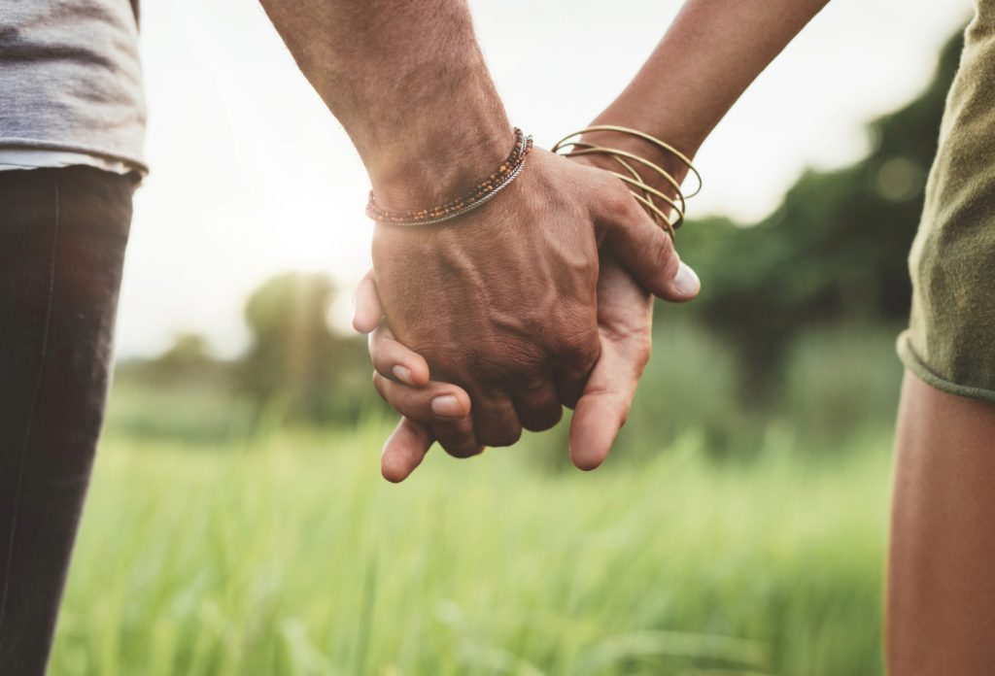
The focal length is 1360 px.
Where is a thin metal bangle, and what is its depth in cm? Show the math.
Pixel: (645, 138)
Endpoints: (573, 132), (701, 174)
Size in the image = sqrt((701 - 573)**2 + (174 - 132)**2) = 135 px
Actual size ~ 6.0 cm
Distance from the camera = focal length * actual size / size in the image = 1360 * 6.0 / 135 = 60.4 cm
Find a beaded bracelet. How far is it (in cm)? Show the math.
Pixel: (463, 201)
Endpoints: (378, 220), (531, 147)
Size in the image = sqrt((531 - 378)**2 + (220 - 147)**2) = 170 px
Actual size ~ 6.8 cm
Distance from the camera = focal length * actual size / size in the image = 1360 * 6.8 / 170 = 54.4 cm
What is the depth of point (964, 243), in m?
0.513
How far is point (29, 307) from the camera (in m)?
0.480
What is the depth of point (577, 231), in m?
0.567
